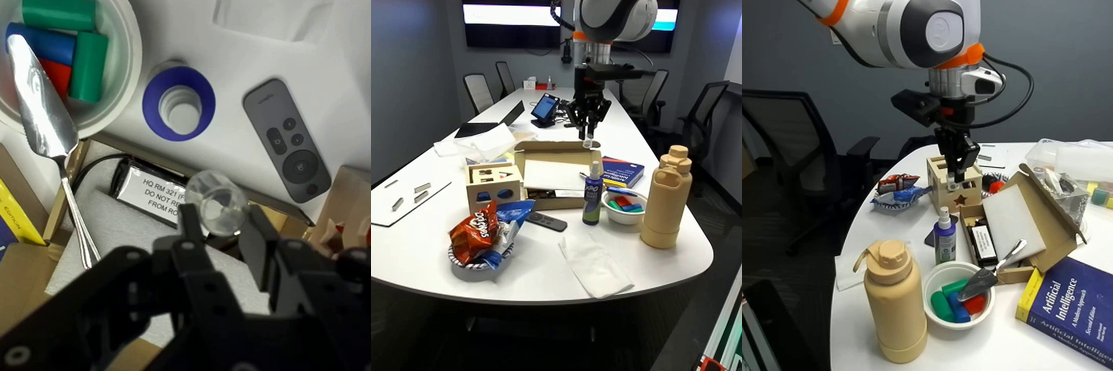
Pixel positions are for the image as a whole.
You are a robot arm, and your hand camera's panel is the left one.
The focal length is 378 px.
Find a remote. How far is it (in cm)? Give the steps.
Position in the image: (287, 139)
Endpoints: (266, 151), (308, 130)
Size in pixels = sqrt((308 - 266)^2 + (151 - 130)^2) = 47 px
Physical size ≈ 4.8 cm
Distance from the camera = focal length * physical size / size in pixels = 378 * 4.8 / 47 = 38.6 cm
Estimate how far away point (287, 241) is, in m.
0.129
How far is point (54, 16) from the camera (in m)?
0.334
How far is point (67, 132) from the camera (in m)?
0.341
